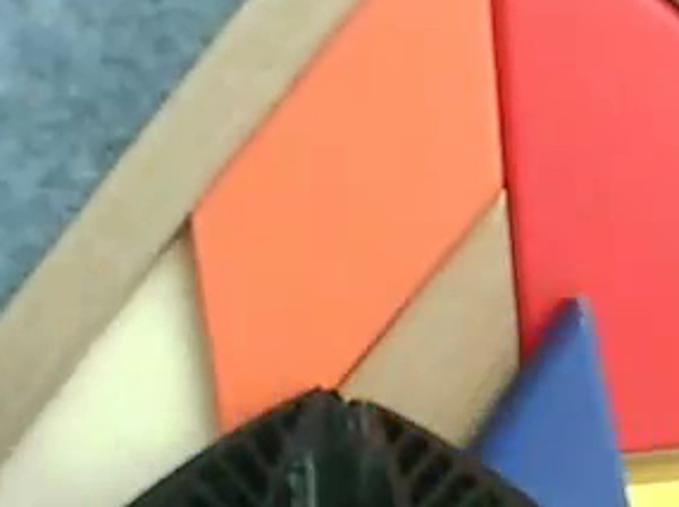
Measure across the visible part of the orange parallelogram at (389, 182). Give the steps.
Actual span ≈ 2.5 cm
Edge pixels: (283, 96), (461, 240)
Span in the image = √((461 - 283)² + (240 - 96)²) = 229 px
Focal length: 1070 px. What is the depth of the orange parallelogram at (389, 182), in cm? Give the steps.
Depth = focal length × actual span / span in the image = 1070 × 2.5 / 229 = 11.7 cm
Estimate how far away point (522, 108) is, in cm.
11.8
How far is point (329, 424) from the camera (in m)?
0.11
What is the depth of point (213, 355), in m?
0.12
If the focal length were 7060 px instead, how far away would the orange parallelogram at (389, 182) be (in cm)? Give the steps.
Depth = focal length × actual span / span in the image = 7060 × 2.5 / 229 = 77.1 cm
